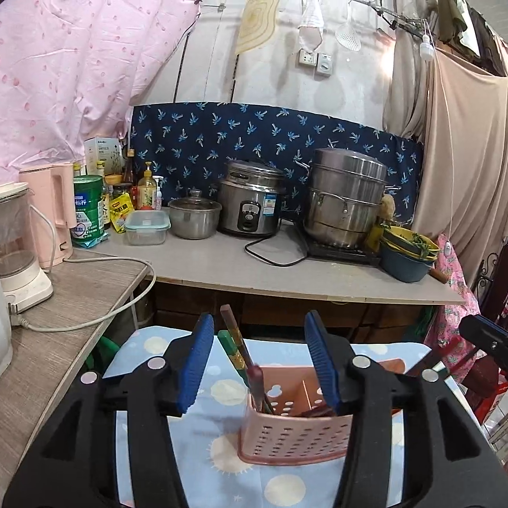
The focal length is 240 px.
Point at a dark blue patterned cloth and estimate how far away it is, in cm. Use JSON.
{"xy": [189, 142], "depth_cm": 98.5}
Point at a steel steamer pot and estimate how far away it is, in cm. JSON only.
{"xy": [347, 182], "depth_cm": 70.2}
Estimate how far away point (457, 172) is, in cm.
85.2
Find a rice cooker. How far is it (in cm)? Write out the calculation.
Pixel: (252, 191)
Endpoints: (242, 236), (258, 163)
Span in pixels = √((258 − 242)² + (236 − 163)²) = 75 px
Actual span ≈ 26.4 cm
Distance = focal length × actual span / span in pixels = 240 × 26.4 / 75 = 84.5 cm
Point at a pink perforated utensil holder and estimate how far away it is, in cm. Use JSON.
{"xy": [269, 440], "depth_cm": 19.3}
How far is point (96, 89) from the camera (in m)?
0.584
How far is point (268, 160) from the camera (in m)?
1.014
